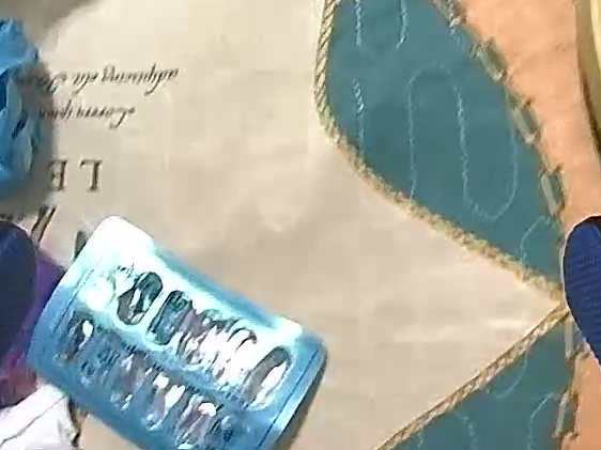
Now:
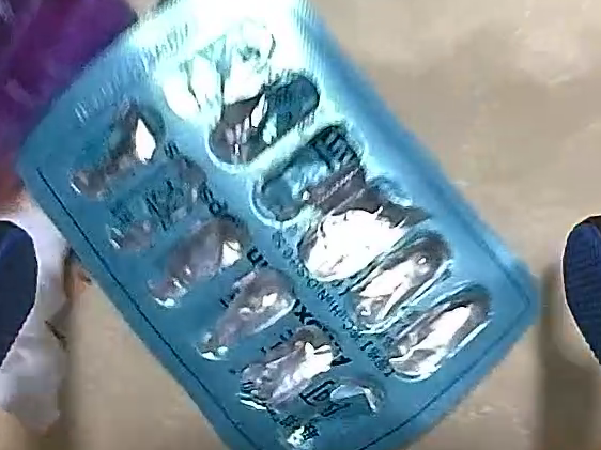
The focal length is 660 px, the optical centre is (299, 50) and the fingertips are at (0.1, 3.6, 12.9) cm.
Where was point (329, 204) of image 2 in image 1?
[186, 330]
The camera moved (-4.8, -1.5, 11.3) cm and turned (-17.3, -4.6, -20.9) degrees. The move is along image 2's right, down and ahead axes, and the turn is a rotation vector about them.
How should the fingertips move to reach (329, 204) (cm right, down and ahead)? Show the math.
Same point in image 1: (186, 330)
Lens distortion: too large to triangulate
Estimated depth ~ 12.0 cm
Right of the camera = (x - centre x) * depth / focal length = (329 - 299) * 12.0 / 660 = 0.5 cm
Down from the camera = (y - centre y) * depth / focal length = (204 - 50) * 12.0 / 660 = 2.8 cm
From the fingertips = (right, down, depth) - fingertips = (0.5, 2.8, 12.0) - (0.1, 3.6, 12.9) = (0.4, -0.8, -0.9) cm
Would closing now pinch that exact spot? yes
